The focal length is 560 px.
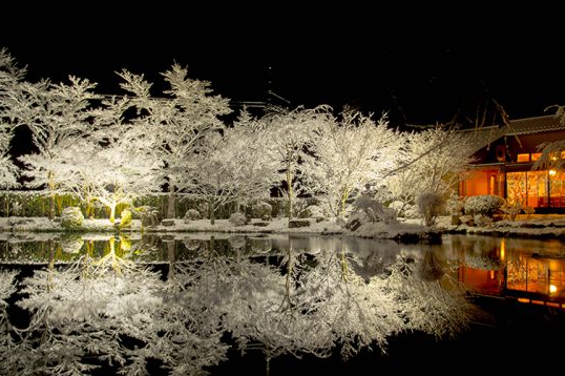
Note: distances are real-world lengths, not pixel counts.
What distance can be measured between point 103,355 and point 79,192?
938 inches

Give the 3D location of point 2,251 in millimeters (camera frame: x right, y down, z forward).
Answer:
(-8113, 1840, 16134)

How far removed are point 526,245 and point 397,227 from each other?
4.60 metres

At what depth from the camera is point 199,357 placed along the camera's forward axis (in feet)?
17.3

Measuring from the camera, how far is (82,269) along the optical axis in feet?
39.5

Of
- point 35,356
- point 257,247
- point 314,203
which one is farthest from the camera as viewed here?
point 314,203

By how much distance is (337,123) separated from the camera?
97.0 feet

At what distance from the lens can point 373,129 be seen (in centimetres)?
2733

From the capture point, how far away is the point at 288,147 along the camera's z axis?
1106 inches

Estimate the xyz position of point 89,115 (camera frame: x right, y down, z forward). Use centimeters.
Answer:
(-984, -373, 2826)

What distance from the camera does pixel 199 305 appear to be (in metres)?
7.85

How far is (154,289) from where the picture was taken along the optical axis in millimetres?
9204

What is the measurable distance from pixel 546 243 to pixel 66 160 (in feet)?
68.7

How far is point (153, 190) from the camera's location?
31.0 metres

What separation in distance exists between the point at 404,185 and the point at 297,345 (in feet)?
78.6

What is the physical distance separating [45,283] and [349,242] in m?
12.6

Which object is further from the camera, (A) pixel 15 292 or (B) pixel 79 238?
(B) pixel 79 238

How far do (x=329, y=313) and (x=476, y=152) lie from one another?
27.1m

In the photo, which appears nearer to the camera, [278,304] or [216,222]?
[278,304]

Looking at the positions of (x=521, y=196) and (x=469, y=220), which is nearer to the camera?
(x=469, y=220)

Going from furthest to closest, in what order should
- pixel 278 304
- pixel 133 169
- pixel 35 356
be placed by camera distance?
pixel 133 169, pixel 278 304, pixel 35 356

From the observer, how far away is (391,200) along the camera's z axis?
31.3m

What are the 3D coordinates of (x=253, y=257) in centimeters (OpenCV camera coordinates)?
(-75, 180, 1443)
